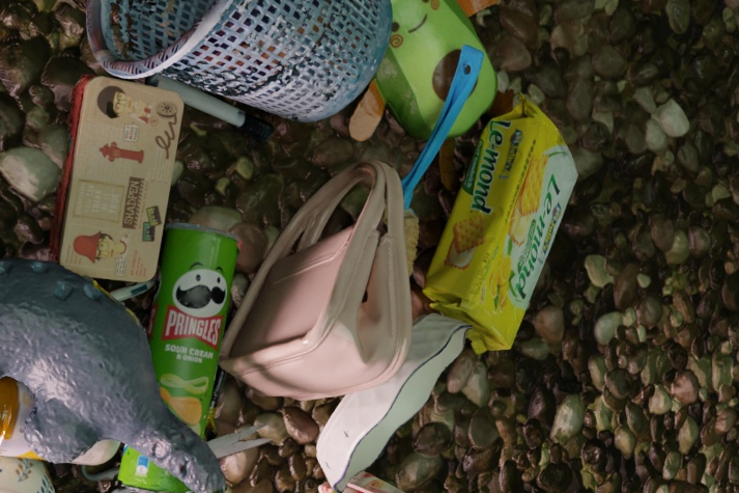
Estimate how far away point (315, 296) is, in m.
0.821
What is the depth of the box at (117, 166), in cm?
82.7
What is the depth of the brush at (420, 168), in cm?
92.0
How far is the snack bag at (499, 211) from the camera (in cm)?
98.9
